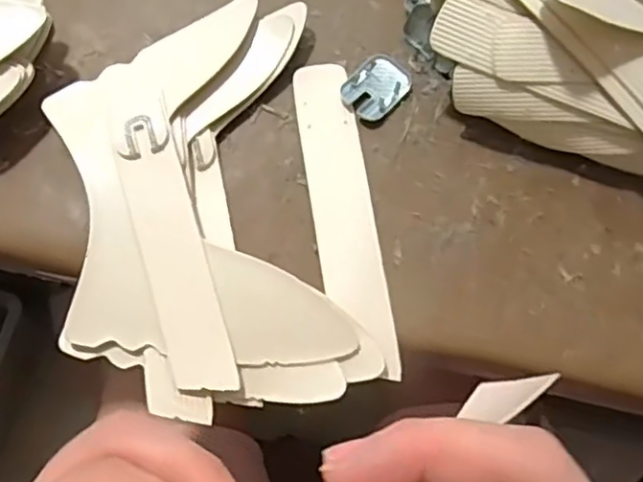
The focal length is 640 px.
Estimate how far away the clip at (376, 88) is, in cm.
37.1
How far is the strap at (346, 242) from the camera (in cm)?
34.7
